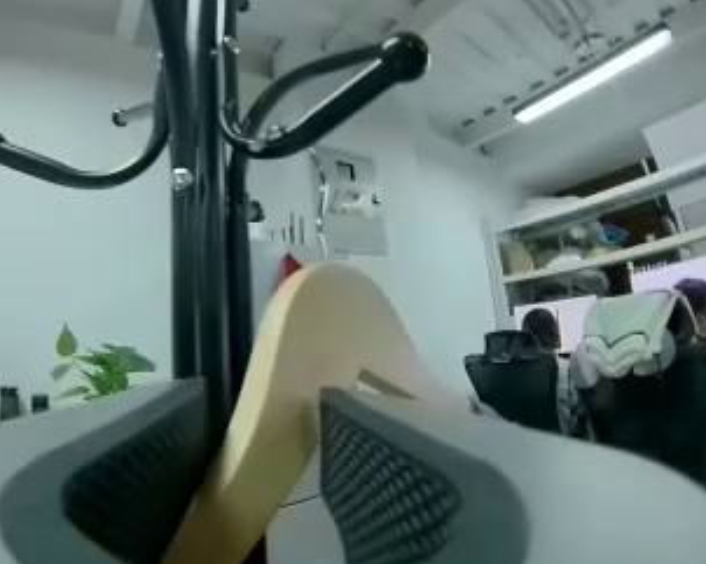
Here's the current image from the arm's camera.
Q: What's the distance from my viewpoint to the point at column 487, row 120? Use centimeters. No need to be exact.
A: 302 centimeters
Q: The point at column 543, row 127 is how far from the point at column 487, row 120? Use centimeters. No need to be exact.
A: 56 centimeters
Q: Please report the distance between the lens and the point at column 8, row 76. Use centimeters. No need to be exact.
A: 92 centimeters
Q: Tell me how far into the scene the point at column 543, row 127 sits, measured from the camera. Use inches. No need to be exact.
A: 120 inches
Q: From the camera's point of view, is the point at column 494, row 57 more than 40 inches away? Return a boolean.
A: True
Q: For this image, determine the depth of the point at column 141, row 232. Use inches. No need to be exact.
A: 51 inches
